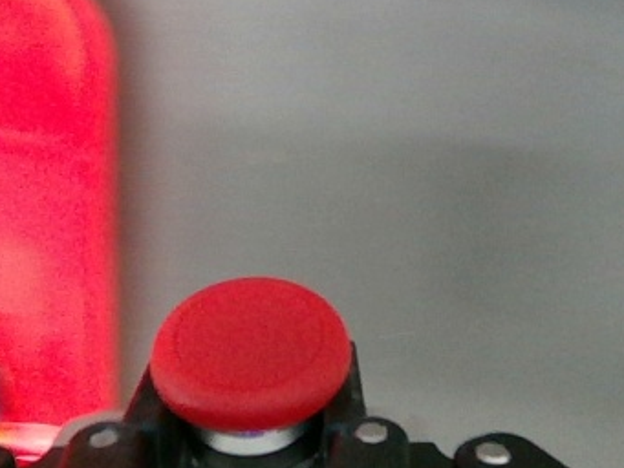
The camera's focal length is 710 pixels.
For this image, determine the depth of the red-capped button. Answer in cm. 12.8 cm.
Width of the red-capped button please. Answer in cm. 3.7 cm.
